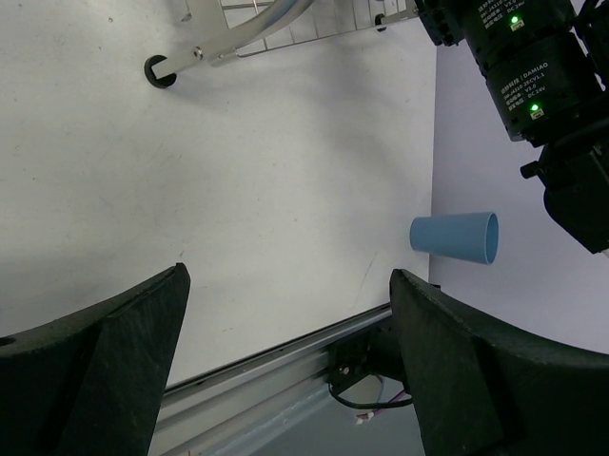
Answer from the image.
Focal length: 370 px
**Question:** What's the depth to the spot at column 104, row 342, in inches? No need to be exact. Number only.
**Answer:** 3

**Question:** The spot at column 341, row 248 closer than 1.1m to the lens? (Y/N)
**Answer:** Y

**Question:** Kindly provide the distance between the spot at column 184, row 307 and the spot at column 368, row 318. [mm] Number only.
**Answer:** 440

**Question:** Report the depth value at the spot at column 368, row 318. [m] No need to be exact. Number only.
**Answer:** 0.55

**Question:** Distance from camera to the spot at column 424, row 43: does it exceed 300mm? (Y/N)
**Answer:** Y

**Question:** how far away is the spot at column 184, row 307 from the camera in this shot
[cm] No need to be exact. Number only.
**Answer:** 14

